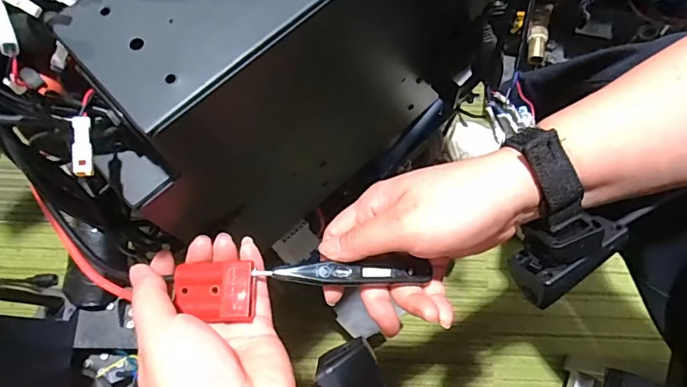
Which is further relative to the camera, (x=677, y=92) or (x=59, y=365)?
(x=59, y=365)

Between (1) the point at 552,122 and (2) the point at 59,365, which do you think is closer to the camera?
(1) the point at 552,122

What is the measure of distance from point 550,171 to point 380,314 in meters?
0.129

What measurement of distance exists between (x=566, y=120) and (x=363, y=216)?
131 mm

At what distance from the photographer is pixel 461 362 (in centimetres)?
74.5

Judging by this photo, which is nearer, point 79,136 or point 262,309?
point 79,136

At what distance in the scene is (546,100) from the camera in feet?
1.555

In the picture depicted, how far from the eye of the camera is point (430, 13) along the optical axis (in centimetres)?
46.0

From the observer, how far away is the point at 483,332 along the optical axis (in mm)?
759

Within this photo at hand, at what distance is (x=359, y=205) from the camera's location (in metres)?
0.293

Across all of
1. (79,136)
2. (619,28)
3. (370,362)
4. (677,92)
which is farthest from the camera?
(619,28)

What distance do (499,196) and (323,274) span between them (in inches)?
4.43

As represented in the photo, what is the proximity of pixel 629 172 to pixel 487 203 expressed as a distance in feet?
0.295

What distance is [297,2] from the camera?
0.228m

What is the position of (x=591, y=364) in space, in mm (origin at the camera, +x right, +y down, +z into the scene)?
(393, 272, 741)

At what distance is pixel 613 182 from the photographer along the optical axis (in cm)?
27.4

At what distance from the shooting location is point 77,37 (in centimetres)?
21.4

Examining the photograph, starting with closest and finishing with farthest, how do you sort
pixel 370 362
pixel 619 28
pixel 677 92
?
pixel 370 362 < pixel 677 92 < pixel 619 28

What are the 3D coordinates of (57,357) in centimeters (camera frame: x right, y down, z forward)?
(-35.2, 20.2, 57.5)

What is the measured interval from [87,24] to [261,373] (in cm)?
18.7

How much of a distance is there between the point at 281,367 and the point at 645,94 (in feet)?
0.836

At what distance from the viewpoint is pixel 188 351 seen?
21.8 centimetres

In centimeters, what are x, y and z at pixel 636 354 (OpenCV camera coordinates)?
(46.8, 25.8, 74.7)
